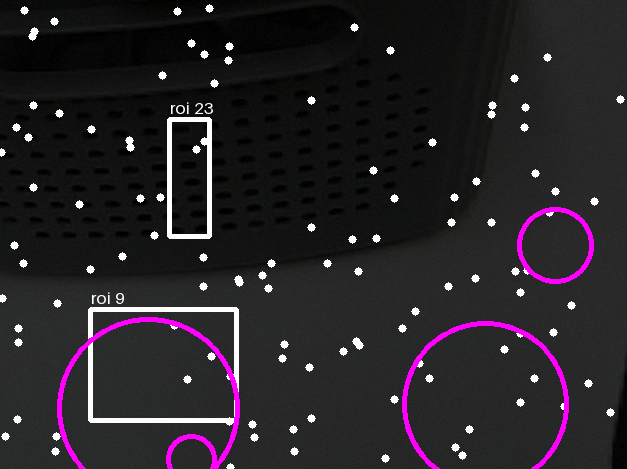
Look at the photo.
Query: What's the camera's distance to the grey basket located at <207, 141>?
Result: The grey basket located at <207, 141> has a depth from the camera of 34.9 centimetres.
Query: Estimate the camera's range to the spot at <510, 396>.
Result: The z-distance from the camera to the spot at <510, 396> is 39.5 centimetres.
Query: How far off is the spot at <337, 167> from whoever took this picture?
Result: The depth of the spot at <337, 167> is 37.4 centimetres.
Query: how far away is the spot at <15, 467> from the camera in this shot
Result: The distance between the camera and the spot at <15, 467> comes out to 38.3 centimetres.
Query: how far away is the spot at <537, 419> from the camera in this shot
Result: In this image, the depth of the spot at <537, 419> is roughly 39.0 centimetres.
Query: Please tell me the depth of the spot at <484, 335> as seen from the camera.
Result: The distance from the camera to the spot at <484, 335> is 40.9 centimetres.
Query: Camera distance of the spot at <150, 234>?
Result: Seen from the camera, the spot at <150, 234> lies at a depth of 39.7 centimetres.
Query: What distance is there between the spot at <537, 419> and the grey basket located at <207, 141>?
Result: In the real scene, the spot at <537, 419> and the grey basket located at <207, 141> are separated by 15.6 centimetres, point to point.
